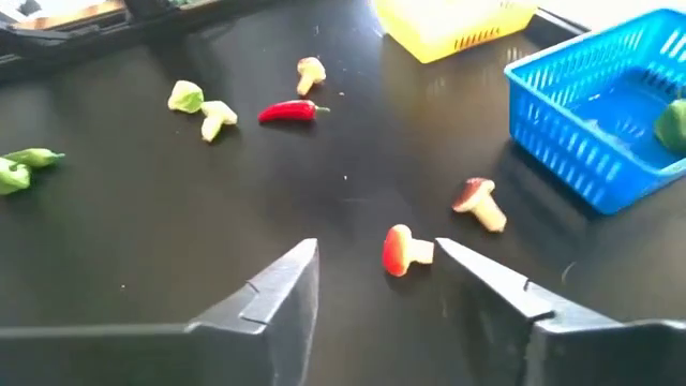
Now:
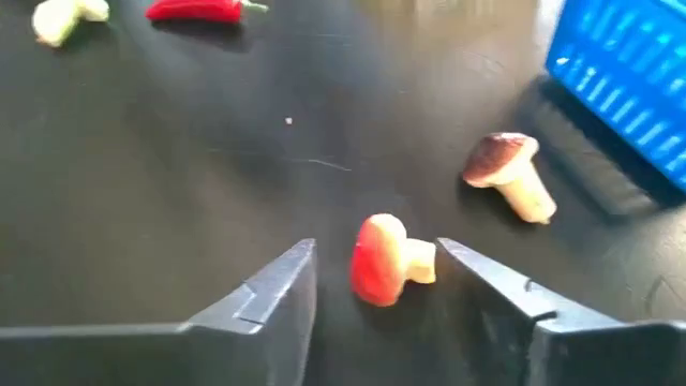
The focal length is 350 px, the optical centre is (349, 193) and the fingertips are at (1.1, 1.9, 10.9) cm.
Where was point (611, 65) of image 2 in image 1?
[540, 134]
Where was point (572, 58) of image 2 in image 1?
[521, 130]
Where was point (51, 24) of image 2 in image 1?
[209, 129]
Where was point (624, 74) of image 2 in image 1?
[547, 140]
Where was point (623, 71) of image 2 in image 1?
[546, 138]
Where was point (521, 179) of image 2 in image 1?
[482, 204]
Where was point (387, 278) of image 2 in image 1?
[400, 256]
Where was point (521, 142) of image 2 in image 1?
[480, 182]
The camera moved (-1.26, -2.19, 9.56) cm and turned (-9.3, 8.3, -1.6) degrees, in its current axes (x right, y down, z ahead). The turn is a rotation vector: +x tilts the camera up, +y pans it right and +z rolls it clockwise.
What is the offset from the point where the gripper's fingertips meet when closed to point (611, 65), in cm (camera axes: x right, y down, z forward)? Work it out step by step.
In image 1: (540, 134)
Lens distortion: small
Corrected for the turn = (540, 134) rotated by (9.3, -8.3, 1.6) degrees = (487, 84)
Disparity in x = 487 - 611 = -124 px
Pixels from centre = 487 - 349 = 138 px
Depth = (focal length * move right - pixels from centre * move ahead) / disparity = (350 * (-1.26) - 138 * 9.56) / (-124) = (-441 - 1319.28) / (-124) = -1760.28 / (-124) = 14.2 cm
Right of the camera: about 10.8 cm
Down from the camera: about -5.3 cm
Offset = (right, down, depth) - fingertips = (10.8, -5.3, 14.2) - (1.1, 1.9, 10.9) = (9.7, -7.2, 3.3) cm
Between the fingers? no
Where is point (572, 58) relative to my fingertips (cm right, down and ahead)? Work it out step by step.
In image 1: (521, 130)
Lens distortion: small
Corrected for the turn = (521, 130) rotated by (9.3, -8.3, 1.6) degrees = (470, 79)
Disparity in x = 470 - 572 = -102 px
Pixels from centre = 470 - 349 = 121 px
Depth = (focal length * move right - pixels from centre * move ahead) / disparity = (350 * (-1.26) - 121 * 9.56) / (-102) = (-441 - 1156.76) / (-102) = -1597.76 / (-102) = 15.7 cm
Right of the camera: about 10.1 cm
Down from the camera: about -6.2 cm
Offset = (right, down, depth) - fingertips = (10.1, -6.2, 15.7) - (1.1, 1.9, 10.9) = (9.0, -8.1, 4.8) cm
Between the fingers? no
